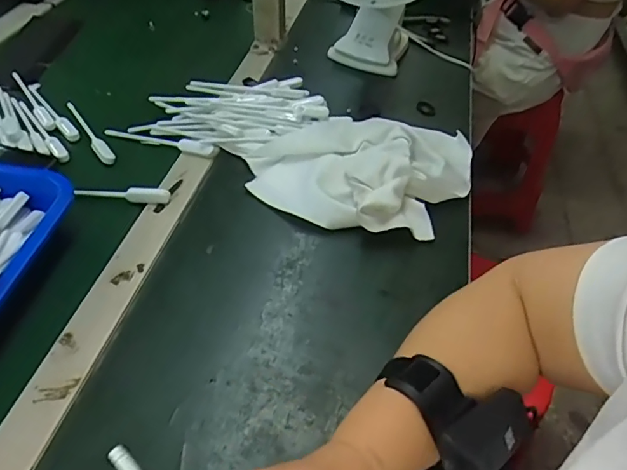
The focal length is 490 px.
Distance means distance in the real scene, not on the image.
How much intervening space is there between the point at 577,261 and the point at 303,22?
0.692 meters

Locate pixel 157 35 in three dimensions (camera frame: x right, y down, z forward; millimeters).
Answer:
(-248, -318, 796)

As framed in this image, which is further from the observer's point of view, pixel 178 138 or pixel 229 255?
pixel 178 138

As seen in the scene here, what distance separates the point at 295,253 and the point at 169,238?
0.127m

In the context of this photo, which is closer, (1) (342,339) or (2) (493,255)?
(1) (342,339)

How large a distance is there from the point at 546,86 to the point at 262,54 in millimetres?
736

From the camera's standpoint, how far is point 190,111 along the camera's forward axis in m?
0.612

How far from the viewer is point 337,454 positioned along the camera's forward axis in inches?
10.92

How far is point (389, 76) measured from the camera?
727 mm

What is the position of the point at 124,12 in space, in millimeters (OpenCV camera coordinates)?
(-319, -376, 849)

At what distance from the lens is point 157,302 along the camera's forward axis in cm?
44.5

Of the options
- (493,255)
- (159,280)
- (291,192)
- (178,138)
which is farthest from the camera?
(493,255)

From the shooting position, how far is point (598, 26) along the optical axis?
106.0 cm

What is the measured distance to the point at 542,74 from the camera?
1.097m

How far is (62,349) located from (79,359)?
18 mm

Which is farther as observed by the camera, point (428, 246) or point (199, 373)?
point (428, 246)

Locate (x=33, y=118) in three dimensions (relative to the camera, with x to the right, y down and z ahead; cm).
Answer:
(-34.4, -14.4, 62.5)

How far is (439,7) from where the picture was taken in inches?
32.54

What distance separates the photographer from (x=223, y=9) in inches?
34.99

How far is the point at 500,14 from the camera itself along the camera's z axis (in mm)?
1111

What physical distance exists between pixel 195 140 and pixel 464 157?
1.052ft

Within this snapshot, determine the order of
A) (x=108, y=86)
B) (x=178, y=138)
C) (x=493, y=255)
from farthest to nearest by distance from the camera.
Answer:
(x=493, y=255) → (x=108, y=86) → (x=178, y=138)

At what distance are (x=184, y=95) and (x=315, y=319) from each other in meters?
0.363
